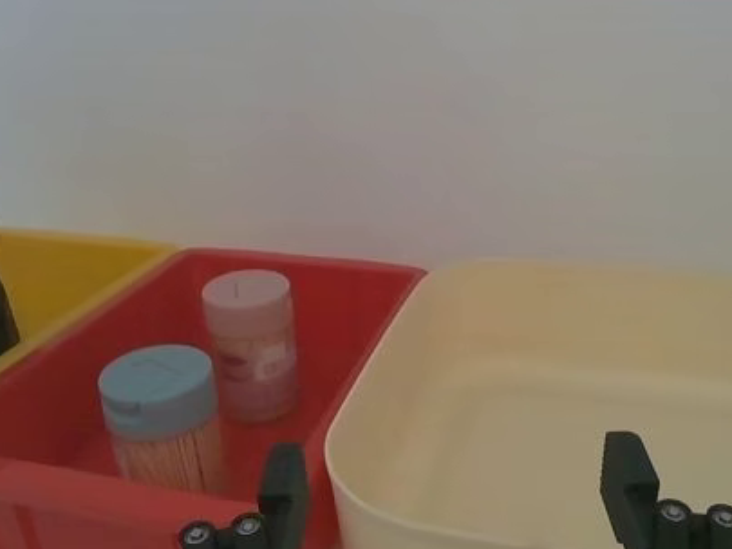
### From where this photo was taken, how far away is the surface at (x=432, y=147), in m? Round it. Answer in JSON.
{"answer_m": 0.50}

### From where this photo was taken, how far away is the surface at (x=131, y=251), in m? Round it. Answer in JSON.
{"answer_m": 0.53}

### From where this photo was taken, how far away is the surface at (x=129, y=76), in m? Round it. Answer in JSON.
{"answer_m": 0.56}

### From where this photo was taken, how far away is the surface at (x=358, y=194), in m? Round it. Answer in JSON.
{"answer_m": 0.54}

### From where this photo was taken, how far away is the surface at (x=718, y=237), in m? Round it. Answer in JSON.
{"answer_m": 0.45}

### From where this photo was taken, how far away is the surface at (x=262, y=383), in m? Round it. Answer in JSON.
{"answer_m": 0.41}

